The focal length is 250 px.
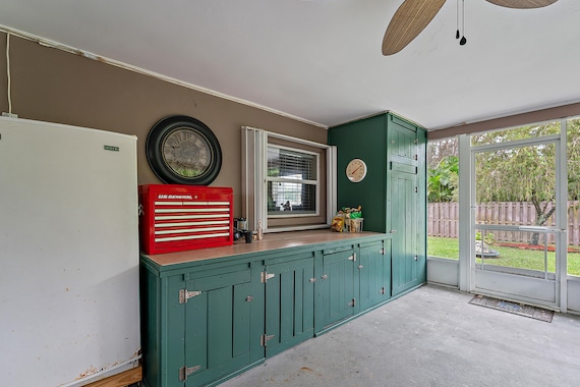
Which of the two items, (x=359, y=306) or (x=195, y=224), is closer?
(x=195, y=224)

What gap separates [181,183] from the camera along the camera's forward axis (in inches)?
100

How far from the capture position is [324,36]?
185cm

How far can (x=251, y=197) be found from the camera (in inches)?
119

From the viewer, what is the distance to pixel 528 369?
2.07m

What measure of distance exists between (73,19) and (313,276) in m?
2.81

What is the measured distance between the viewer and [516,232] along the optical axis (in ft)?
11.6

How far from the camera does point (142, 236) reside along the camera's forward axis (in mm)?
2050

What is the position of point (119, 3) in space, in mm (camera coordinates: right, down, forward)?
(-1053, -1175, 1552)

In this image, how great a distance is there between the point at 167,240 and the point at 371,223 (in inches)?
107

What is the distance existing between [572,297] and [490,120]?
251cm

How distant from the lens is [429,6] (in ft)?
4.39

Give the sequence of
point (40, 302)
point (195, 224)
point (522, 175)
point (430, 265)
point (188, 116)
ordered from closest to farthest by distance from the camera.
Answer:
point (40, 302), point (195, 224), point (188, 116), point (522, 175), point (430, 265)

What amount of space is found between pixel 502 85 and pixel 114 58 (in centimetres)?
378

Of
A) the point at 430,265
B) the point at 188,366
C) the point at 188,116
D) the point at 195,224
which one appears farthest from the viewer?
the point at 430,265

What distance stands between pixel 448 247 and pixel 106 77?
5045 millimetres

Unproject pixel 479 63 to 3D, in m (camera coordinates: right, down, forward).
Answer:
(1.69, -1.15, 2.19)

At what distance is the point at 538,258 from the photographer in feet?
11.0

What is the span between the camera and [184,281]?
176 centimetres

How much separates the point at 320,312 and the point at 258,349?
77 centimetres

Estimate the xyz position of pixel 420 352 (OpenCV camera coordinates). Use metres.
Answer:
(1.22, 1.48, 2.32)

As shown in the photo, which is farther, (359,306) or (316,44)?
(359,306)

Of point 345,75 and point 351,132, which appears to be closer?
point 345,75
